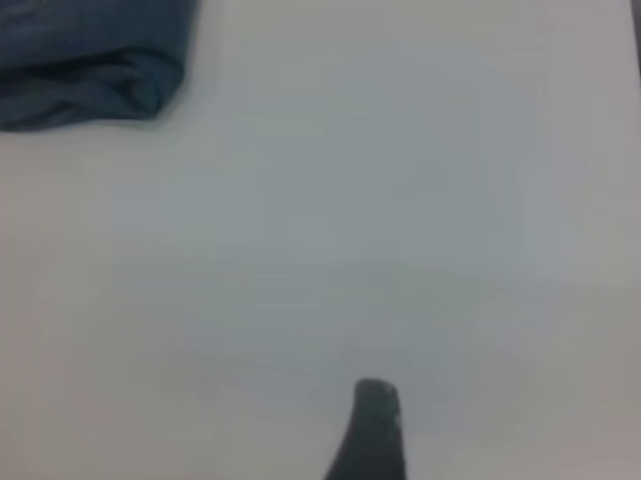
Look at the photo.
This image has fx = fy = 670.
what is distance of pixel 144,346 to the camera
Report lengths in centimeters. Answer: Around 43.4 centimeters.
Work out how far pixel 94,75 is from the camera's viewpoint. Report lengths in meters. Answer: Pixel 94,75 sits about 0.537 meters away.
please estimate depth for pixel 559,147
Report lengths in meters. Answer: Estimated at 0.521 meters.
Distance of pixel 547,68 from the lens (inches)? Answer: Its depth is about 22.4 inches.
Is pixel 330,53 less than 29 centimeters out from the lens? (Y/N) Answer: N.
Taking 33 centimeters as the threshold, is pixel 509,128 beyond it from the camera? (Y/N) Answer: Y.
